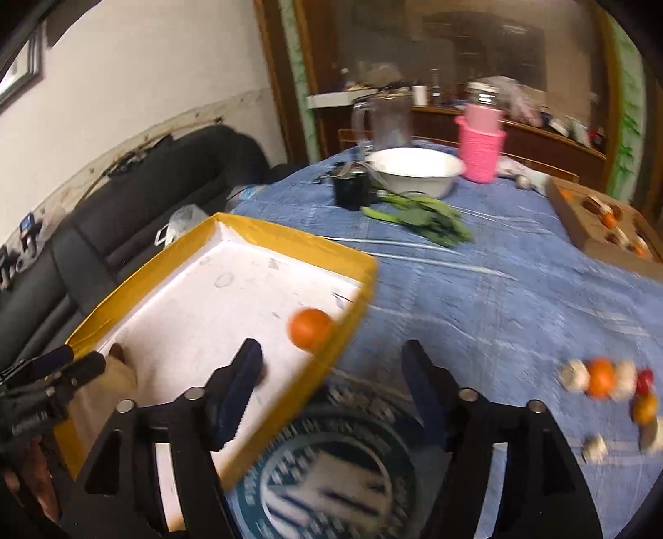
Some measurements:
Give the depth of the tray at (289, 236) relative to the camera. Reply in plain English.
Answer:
10.4 inches or so.
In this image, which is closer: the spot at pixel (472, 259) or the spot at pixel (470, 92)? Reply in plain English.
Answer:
The spot at pixel (472, 259) is in front.
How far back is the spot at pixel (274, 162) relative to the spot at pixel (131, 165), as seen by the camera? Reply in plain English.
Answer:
I'd say 27.9 inches.
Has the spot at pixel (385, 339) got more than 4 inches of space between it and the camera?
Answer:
Yes
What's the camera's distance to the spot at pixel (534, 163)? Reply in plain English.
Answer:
22.6 inches from the camera.
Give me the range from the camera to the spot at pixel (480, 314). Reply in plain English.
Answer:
I'd say 7.8 inches.
